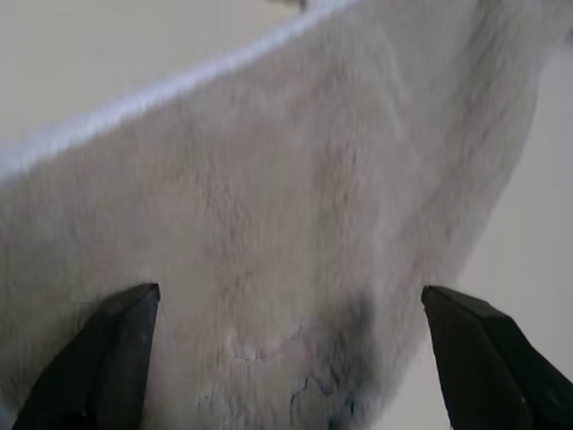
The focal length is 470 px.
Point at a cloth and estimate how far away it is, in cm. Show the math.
Location: (270, 257)
Endpoints: (165, 82), (390, 398)
Span in pixels = √((390 − 165)² + (398 − 82)²) = 388 px
True span ≈ 13.8 cm
Depth = focal length × true span ÷ span in pixels = 470 × 13.8 ÷ 388 = 16.7 cm
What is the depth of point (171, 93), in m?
0.166
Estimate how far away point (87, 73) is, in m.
0.158
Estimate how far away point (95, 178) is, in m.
0.144
